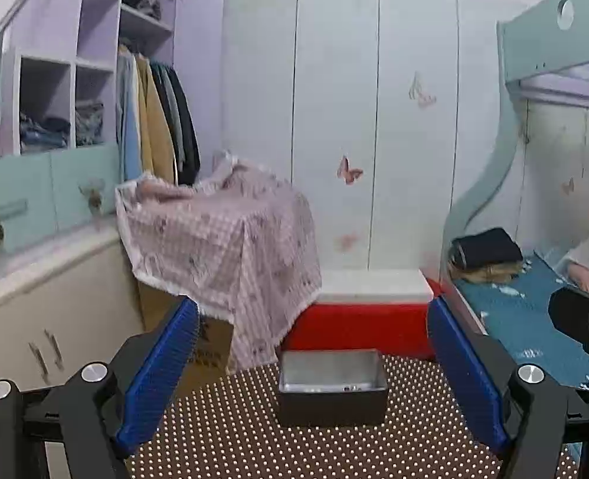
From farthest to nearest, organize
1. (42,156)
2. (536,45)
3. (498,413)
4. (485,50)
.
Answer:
(485,50), (536,45), (42,156), (498,413)

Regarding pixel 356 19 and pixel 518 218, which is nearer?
pixel 356 19

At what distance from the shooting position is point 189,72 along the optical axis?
1.608m

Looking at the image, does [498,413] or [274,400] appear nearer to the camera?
[498,413]

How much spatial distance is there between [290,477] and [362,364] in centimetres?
19.2

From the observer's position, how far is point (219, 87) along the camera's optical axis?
5.358ft

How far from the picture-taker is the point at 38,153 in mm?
824

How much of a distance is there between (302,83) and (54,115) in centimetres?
113.8

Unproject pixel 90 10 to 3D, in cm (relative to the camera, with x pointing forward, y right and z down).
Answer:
(107.5, -84.0, -87.8)

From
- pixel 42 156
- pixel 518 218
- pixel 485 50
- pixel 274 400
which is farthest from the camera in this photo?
pixel 518 218

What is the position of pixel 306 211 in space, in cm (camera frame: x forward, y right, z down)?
(167.1, 5.5, -12.9)

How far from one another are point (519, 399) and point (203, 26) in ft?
6.219

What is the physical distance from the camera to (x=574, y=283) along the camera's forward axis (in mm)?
1332

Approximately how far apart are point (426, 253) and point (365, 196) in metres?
0.442

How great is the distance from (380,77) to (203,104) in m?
0.870

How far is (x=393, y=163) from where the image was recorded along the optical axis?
1.698m

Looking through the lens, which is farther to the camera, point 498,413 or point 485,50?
point 485,50

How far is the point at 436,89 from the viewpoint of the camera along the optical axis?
1562 mm

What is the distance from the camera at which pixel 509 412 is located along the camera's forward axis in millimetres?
70

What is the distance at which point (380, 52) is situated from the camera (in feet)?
5.090

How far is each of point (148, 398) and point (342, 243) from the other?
177.9 centimetres

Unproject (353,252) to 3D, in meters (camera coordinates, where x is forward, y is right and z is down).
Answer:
(1.849, 0.299, 0.068)

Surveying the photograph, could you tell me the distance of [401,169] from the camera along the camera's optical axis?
1701 mm
